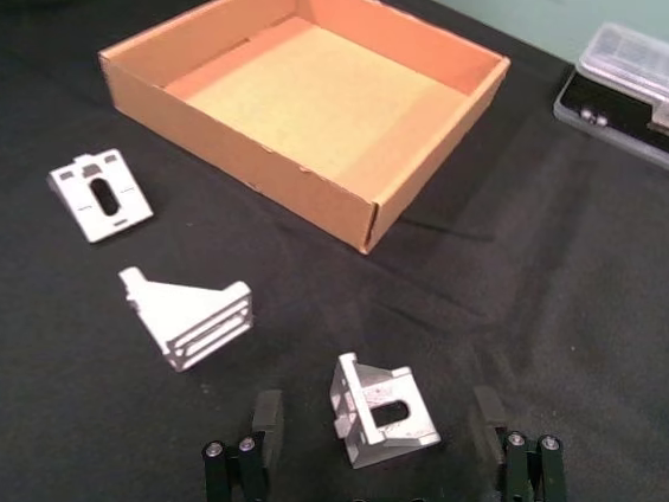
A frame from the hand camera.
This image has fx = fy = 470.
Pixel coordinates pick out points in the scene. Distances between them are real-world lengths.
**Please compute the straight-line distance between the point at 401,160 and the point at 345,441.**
189 mm.

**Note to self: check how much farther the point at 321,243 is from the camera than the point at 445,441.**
59 mm.

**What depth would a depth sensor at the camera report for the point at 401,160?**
316 mm.

